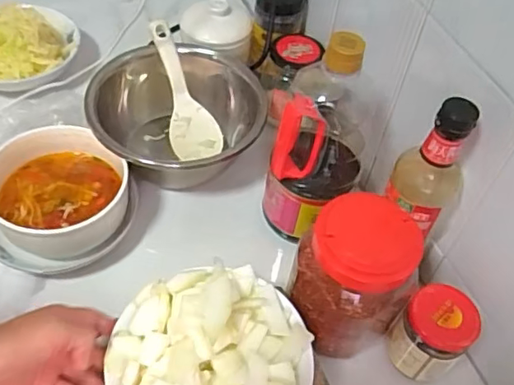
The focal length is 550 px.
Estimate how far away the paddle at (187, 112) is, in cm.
71.1
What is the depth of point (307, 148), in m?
0.52
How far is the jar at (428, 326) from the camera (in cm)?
53.2
